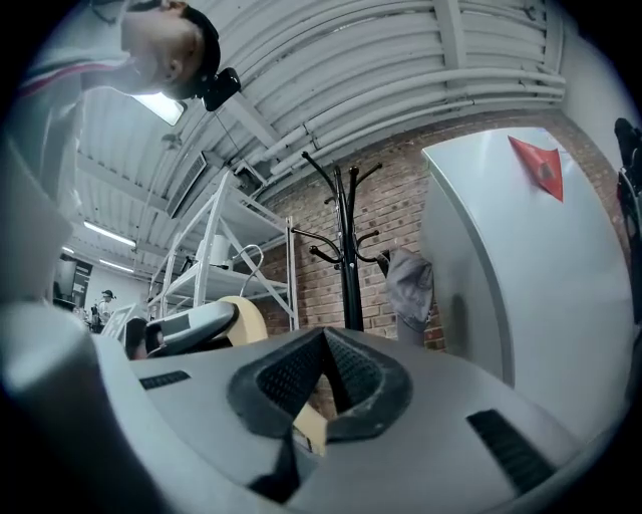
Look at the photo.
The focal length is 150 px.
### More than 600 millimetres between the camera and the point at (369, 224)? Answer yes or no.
Yes.

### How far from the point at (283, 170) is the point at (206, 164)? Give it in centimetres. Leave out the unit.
78.8

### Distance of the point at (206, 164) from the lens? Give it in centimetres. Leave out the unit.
112.8

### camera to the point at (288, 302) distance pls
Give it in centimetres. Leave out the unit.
101.2

